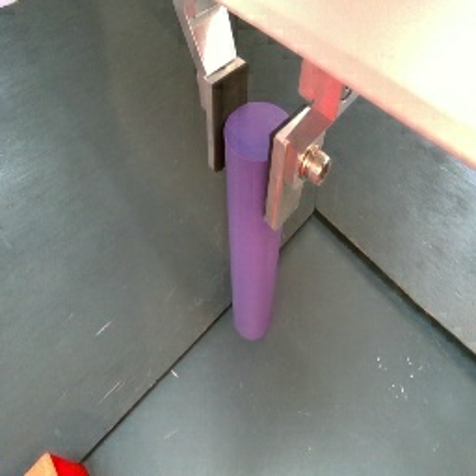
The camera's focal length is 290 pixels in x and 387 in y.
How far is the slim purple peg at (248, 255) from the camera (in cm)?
18.2
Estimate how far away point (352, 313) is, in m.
0.255
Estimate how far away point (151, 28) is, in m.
0.210
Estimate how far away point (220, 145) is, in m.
0.145
